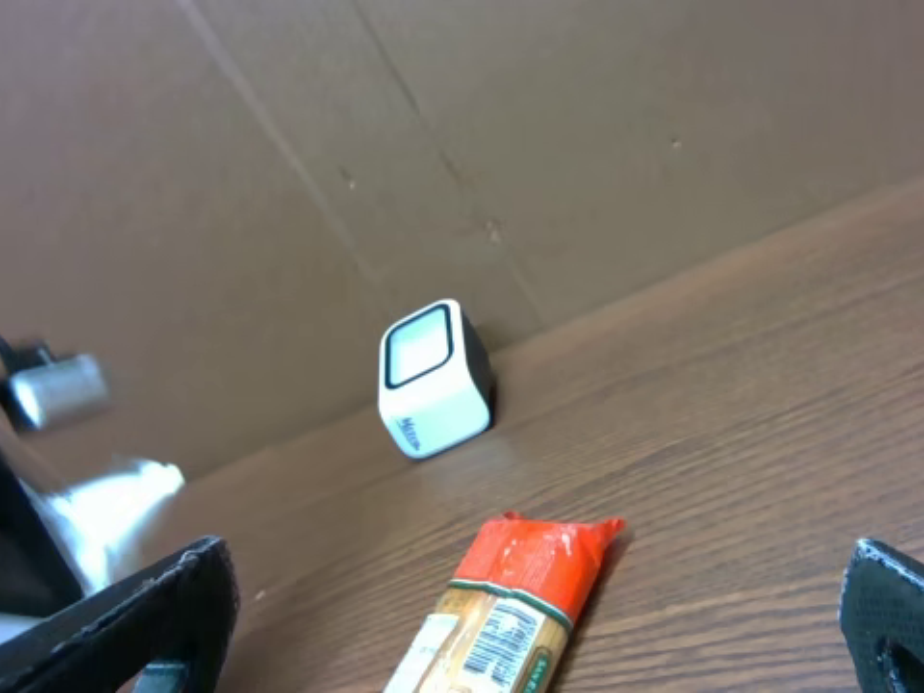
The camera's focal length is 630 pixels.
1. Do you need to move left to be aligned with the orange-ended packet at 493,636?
Yes.
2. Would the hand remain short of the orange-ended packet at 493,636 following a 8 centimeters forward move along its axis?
Yes.
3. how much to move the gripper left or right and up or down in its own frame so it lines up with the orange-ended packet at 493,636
2.1 centimeters left, 17.8 centimeters down.
